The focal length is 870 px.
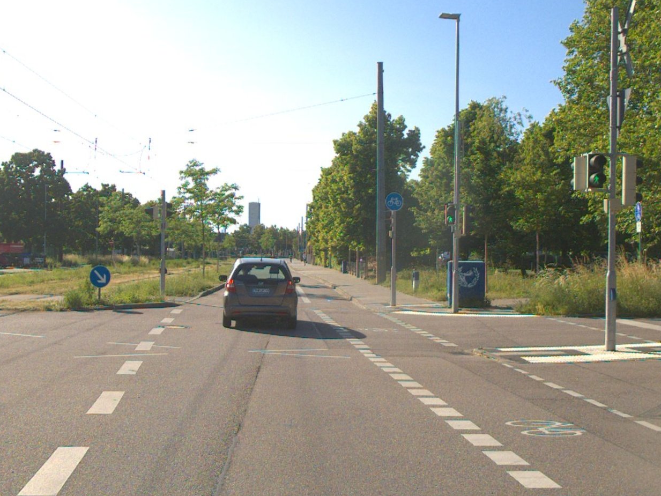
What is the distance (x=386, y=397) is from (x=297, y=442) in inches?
109

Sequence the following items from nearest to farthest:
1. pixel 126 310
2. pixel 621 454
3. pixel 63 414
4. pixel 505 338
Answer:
pixel 621 454, pixel 63 414, pixel 505 338, pixel 126 310

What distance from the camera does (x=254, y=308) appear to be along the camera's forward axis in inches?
720

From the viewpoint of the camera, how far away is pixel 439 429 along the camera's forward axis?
7.99 meters

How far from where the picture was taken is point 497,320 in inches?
875

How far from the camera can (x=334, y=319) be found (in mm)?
23385

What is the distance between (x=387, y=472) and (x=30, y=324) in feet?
47.6

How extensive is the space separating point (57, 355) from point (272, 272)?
595cm

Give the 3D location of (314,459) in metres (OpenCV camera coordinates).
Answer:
(-0.13, 1.57, 6.74)

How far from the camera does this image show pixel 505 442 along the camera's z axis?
7451 mm

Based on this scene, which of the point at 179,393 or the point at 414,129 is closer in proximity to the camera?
the point at 179,393

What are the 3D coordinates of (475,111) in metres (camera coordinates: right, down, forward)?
(10.61, -9.50, 64.00)

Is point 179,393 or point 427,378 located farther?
point 427,378

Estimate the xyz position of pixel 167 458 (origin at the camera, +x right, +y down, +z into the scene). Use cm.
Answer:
(-127, 156, 670)

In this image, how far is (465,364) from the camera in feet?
43.8

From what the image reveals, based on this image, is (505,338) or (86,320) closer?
(505,338)

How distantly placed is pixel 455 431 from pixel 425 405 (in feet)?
4.62

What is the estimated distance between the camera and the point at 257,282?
723 inches

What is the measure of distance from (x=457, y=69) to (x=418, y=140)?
95.6 ft

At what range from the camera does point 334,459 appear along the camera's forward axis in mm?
6739

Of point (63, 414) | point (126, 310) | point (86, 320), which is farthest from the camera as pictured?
point (126, 310)

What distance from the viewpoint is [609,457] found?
6.95 meters

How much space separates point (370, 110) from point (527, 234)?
14.0 metres
